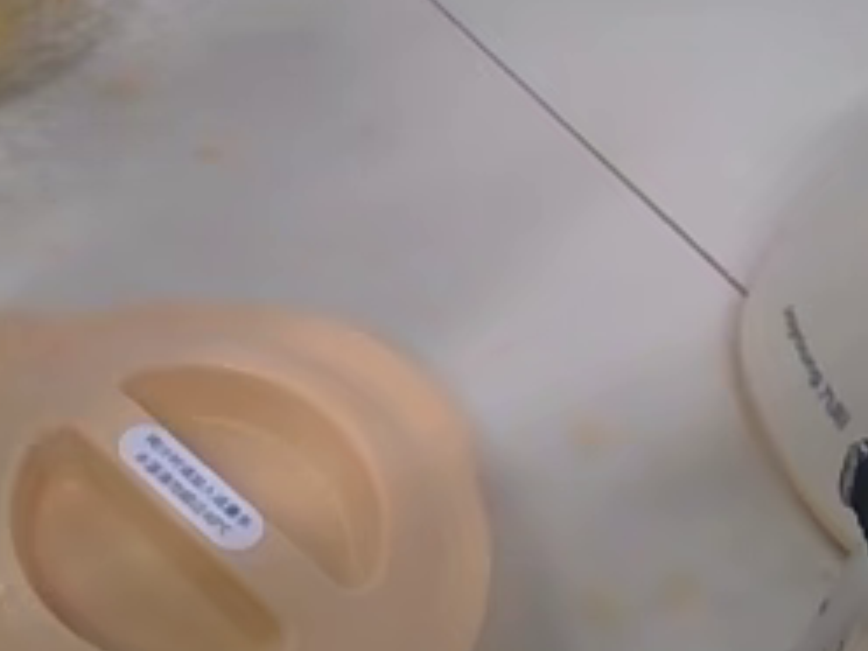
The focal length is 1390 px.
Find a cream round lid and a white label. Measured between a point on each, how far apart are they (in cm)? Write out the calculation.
Cream round lid: at (190, 596), depth ~ 29.3 cm
White label: at (152, 449), depth ~ 30.4 cm
Difference in the image plane ~ 3.2 cm
Depth difference = 30.4 - 29.3 = 1.1 cm
Total distance = sqrt(difference in the image plane**2 + depth difference**2) = sqrt(3.2**2 + 1.1**2) = 3.4 cm
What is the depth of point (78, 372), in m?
0.322
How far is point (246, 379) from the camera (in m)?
0.329
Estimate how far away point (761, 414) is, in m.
0.350
